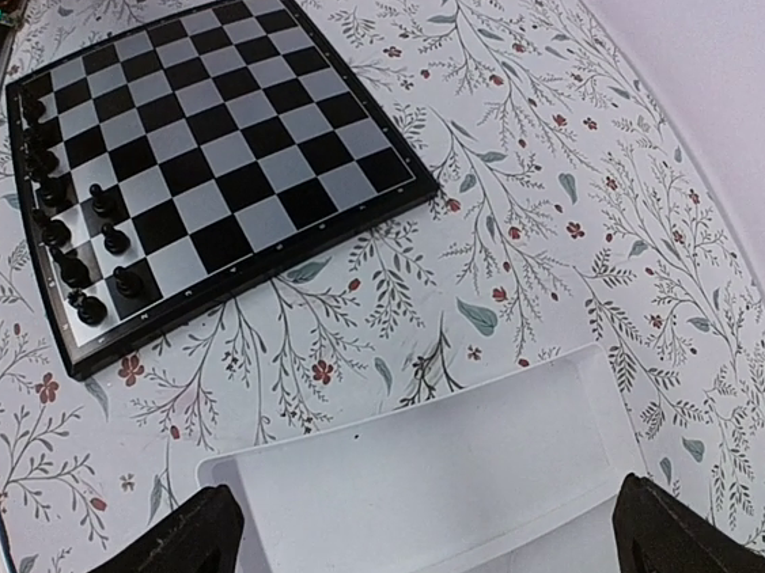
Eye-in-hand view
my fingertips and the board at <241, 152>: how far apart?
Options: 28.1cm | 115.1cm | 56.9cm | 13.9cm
28.1cm

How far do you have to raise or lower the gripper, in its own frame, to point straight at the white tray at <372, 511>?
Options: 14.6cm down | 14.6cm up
14.6cm down

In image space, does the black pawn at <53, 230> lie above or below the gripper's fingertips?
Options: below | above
above

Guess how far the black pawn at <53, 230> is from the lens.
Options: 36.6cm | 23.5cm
23.5cm

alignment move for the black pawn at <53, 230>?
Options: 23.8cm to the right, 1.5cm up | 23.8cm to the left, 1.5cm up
23.8cm to the left, 1.5cm up

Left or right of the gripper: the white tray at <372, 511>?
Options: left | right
left

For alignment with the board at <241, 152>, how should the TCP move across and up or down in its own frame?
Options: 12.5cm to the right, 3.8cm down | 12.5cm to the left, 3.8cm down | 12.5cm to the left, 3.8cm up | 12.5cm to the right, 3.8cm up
12.5cm to the left, 3.8cm up

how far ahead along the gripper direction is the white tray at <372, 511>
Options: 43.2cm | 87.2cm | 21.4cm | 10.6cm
10.6cm

